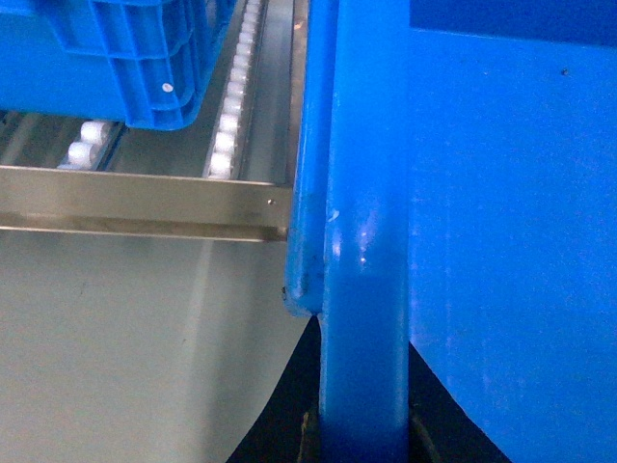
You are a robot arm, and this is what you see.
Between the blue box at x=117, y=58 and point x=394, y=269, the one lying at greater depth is the blue box at x=117, y=58.
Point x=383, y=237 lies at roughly 6.9 centimetres from the camera.
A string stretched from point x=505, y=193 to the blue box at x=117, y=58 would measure 34.3 centimetres.
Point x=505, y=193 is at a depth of 25.0 centimetres.
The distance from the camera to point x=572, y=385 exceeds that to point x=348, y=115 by 14.8 centimetres.
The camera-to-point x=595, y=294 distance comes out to 23.9 centimetres.
